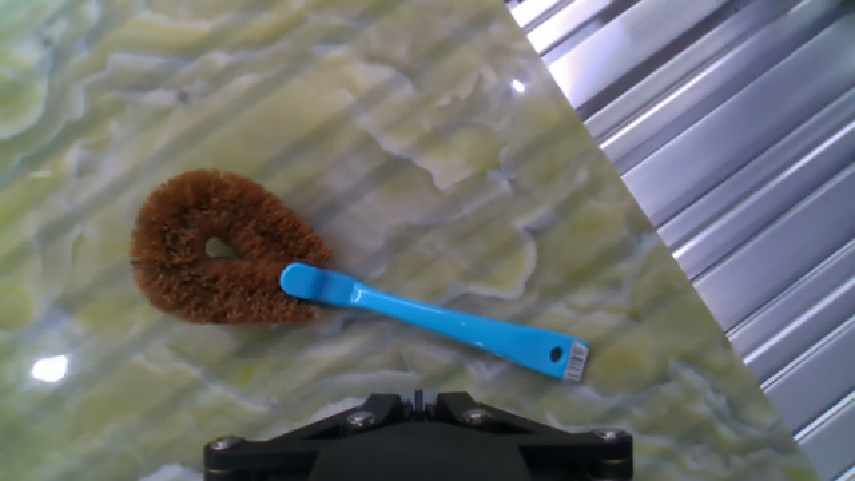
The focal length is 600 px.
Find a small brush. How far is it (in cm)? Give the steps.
Location: (548, 352)
Opposite edges: (284, 270), (584, 363)
Size in pixels = √((584 − 284)² + (363 − 270)²) = 314 px
Real size ≈ 18.1 cm
Distance from the camera = focal length × real size ÷ size in pixels = 600 × 18.1 ÷ 314 = 34.6 cm
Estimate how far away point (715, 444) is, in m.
0.37
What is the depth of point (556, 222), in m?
0.36
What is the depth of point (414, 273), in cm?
36.1
